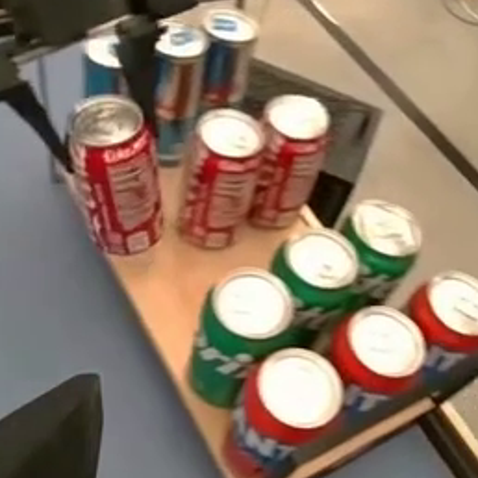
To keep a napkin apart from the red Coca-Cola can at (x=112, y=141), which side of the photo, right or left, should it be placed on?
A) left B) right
B)
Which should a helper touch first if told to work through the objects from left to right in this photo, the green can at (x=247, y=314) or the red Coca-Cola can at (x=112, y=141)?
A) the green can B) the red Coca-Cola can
B)
